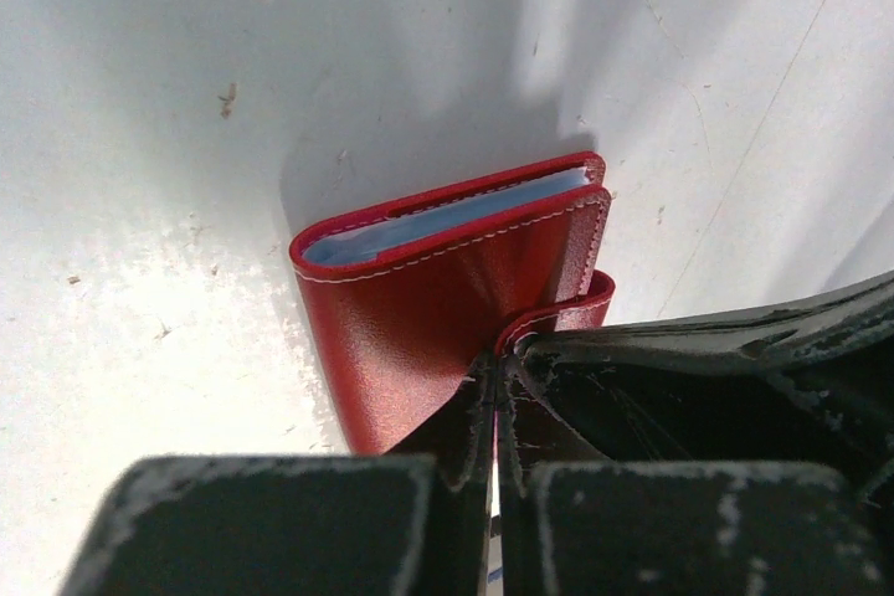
State the lateral offset of the wallet with respect to the gripper tips. Use a full sentence.
For the fingers to line up with the wallet, the hand should shift 1.0cm left.
what depth is the wallet at
Use a full sentence.
The wallet has a depth from the camera of 12.2cm.
